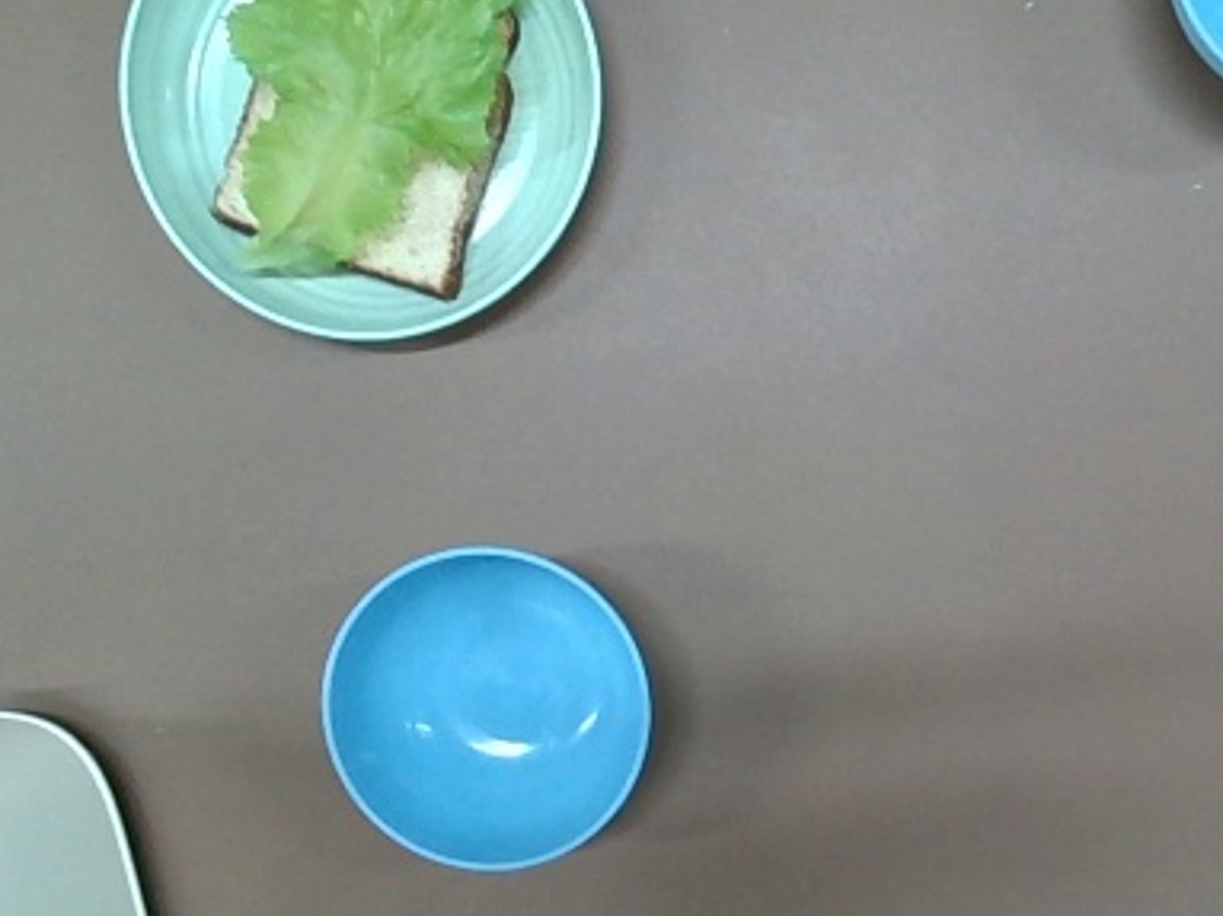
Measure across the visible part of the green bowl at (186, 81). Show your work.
True size ≈ 19.8 cm
Edges: (119, 92), (598, 92)
Apparent size = 598 - 119 = 479 px
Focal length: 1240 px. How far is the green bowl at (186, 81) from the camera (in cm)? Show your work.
Distance = focal length × true size / apparent size = 1240 × 19.8 / 479 = 51.3 cm
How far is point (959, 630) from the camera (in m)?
0.551
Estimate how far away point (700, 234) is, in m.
0.535
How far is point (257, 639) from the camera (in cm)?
55.8
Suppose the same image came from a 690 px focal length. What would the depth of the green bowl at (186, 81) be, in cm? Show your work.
Distance = focal length × true size / apparent size = 690 × 19.8 / 479 = 28.5 cm
